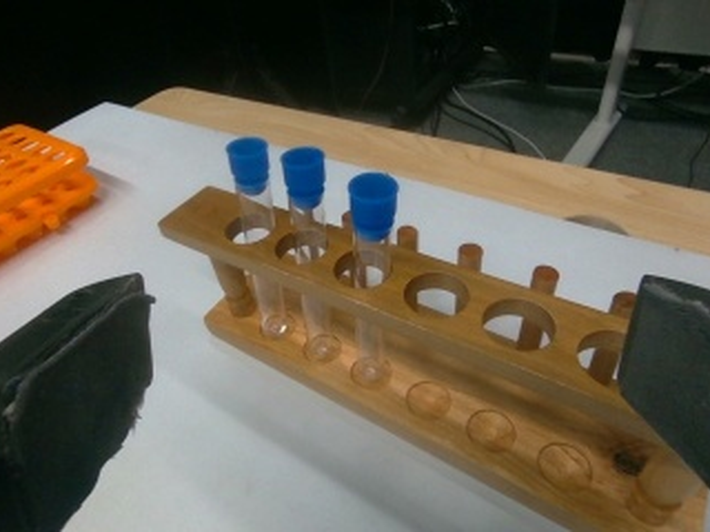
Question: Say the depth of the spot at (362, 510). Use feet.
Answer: 0.7 ft

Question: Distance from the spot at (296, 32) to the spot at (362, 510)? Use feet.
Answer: 5.0 ft

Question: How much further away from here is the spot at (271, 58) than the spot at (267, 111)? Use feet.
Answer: 3.3 ft

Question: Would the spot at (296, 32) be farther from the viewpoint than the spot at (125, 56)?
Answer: yes

